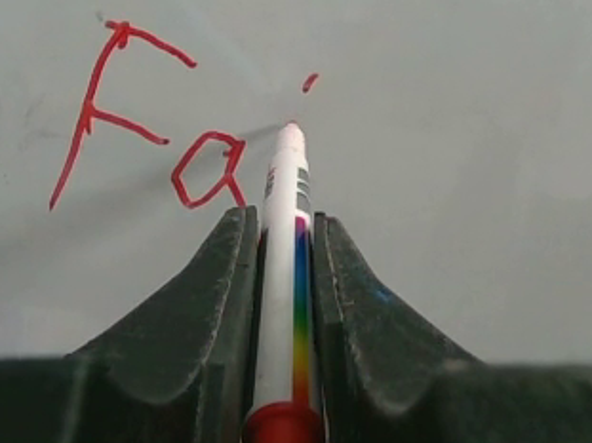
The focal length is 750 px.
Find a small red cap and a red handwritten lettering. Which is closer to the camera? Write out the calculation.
Small red cap: pixel (284, 432), depth ~ 8.9 cm
Red handwritten lettering: pixel (235, 147), depth ~ 22.0 cm
Comparison: 8.9 < 22.0
Closer to the camera: small red cap
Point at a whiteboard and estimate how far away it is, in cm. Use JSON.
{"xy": [564, 4], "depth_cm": 24.1}
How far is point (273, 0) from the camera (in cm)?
19.5
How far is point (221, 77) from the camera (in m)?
0.202
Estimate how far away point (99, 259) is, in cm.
22.2
